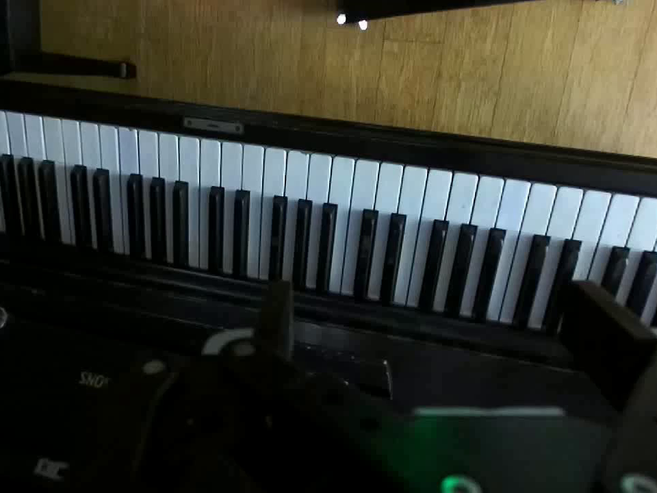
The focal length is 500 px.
Please estimate how far point x=524, y=394 lies from point x=160, y=240. (in centimeters) Format: JSON -> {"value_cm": 40.9}
Next, the distance between point x=463, y=264 and point x=352, y=259. (in centimeters) Format: JSON -> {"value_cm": 11.3}
I'm wondering how far point x=390, y=28 is from point x=474, y=218. (in centimeters) Format: JSON -> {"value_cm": 85.0}
